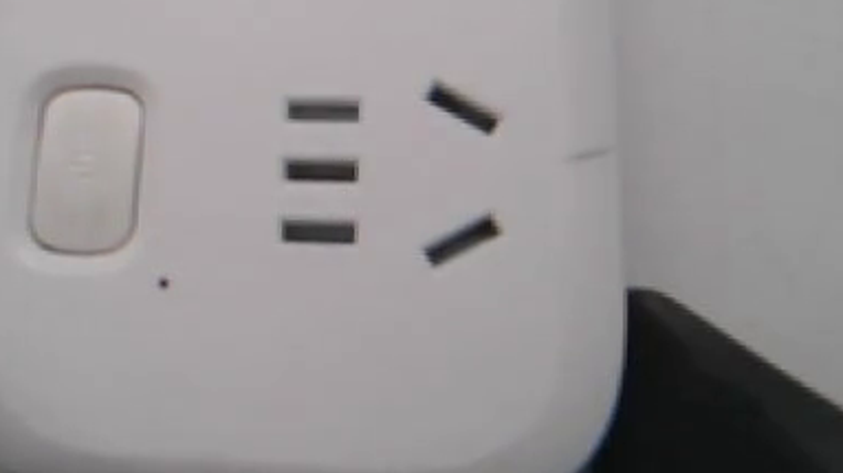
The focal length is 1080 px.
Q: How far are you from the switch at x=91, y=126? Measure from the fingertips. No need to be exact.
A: Approximately 4 cm.
